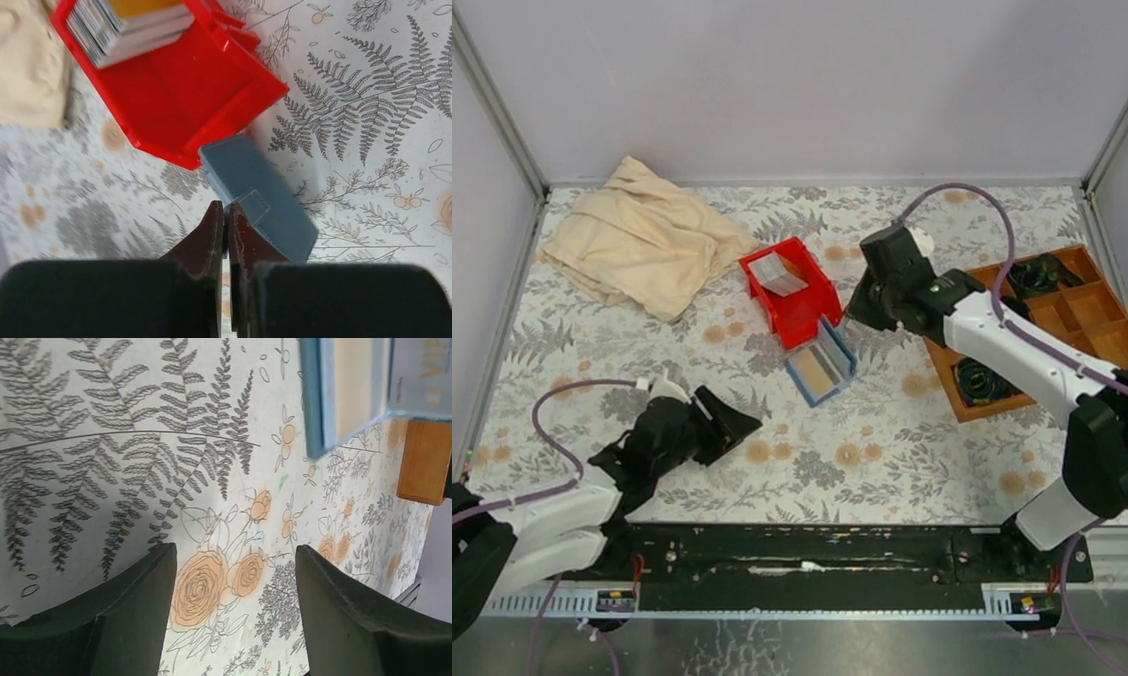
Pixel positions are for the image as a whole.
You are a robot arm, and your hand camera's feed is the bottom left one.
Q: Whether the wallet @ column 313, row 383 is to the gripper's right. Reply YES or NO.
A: YES
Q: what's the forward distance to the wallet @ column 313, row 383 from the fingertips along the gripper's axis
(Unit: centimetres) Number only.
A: 10.3
